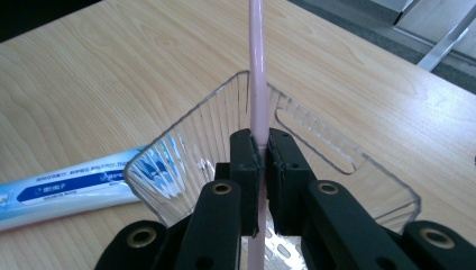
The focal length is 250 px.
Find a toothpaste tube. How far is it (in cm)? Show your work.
Position in the image: (87, 187)
Endpoints: (66, 168), (75, 212)
Apparent size = √((75 - 66)² + (212 - 168)²) = 45 px
True size ≈ 3.8 cm
Depth = focal length × true size / apparent size = 250 × 3.8 / 45 = 21.1 cm
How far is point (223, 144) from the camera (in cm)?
18.4
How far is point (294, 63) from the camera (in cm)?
31.5
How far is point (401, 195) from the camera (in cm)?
10.9
